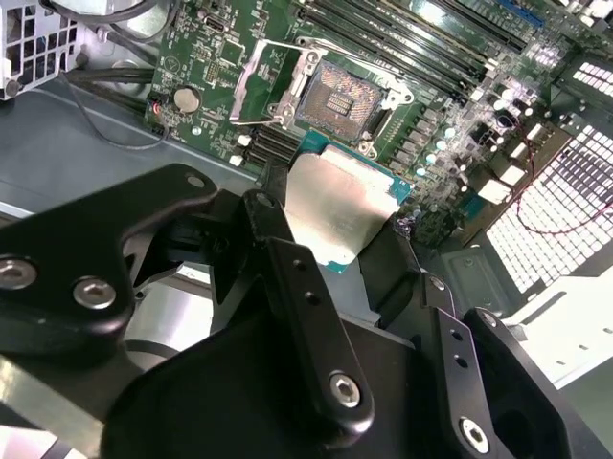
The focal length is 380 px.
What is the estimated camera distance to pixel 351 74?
292 millimetres

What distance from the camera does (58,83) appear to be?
302mm

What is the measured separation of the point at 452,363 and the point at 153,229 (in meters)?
0.072

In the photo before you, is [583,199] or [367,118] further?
[367,118]

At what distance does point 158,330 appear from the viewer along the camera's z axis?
392 millimetres

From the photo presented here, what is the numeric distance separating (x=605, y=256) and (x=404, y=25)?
0.202 m

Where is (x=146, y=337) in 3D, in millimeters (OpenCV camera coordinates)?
(-162, 112, 384)

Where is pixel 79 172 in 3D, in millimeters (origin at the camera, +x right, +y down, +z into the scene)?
(-150, -36, 249)

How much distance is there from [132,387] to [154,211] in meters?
0.040

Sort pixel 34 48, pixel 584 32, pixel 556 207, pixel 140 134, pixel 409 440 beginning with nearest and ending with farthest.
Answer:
pixel 409 440 < pixel 584 32 < pixel 34 48 < pixel 556 207 < pixel 140 134

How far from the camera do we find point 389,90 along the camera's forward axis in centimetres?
29.7

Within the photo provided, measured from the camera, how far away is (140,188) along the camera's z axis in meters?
0.090

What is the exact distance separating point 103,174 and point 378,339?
0.241 metres

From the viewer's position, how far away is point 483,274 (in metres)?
0.303

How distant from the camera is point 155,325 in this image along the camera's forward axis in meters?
0.395

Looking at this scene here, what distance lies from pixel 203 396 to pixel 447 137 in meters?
0.308

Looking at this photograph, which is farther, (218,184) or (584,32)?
(218,184)

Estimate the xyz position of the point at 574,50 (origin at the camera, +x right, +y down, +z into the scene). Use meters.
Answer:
(0.200, -0.132, 0.279)

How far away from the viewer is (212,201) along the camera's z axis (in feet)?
0.339

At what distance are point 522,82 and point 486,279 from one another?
6.19 inches

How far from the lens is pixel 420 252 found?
1.228 feet

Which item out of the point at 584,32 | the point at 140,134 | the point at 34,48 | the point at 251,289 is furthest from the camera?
the point at 140,134

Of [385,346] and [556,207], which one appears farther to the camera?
[556,207]
